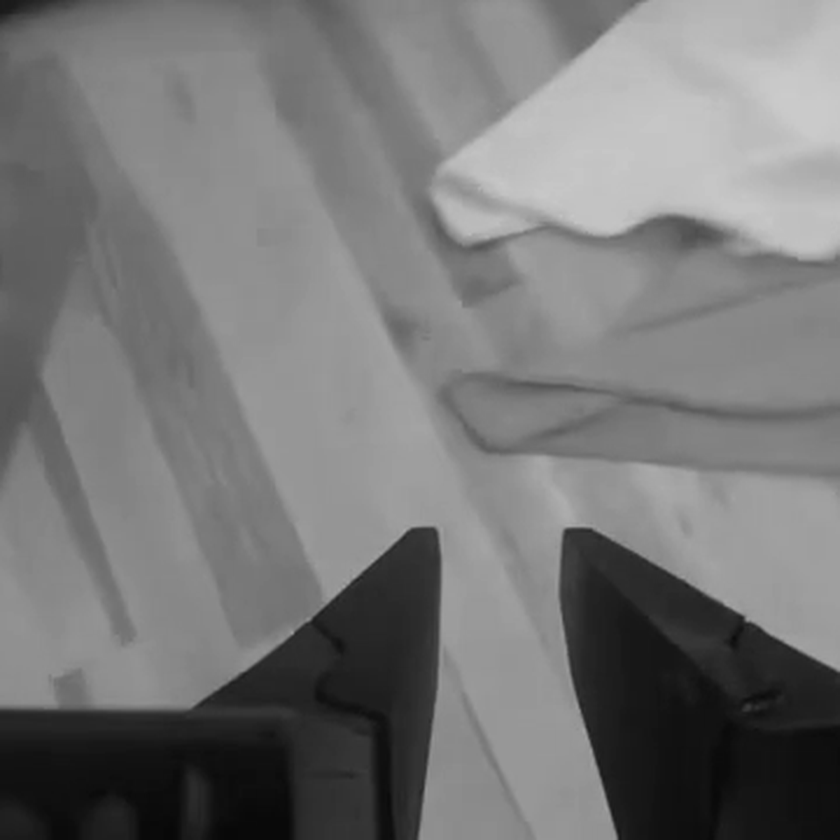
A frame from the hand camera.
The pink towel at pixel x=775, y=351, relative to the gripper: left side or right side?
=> right
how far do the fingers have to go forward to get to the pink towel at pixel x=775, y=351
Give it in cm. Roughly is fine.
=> 29
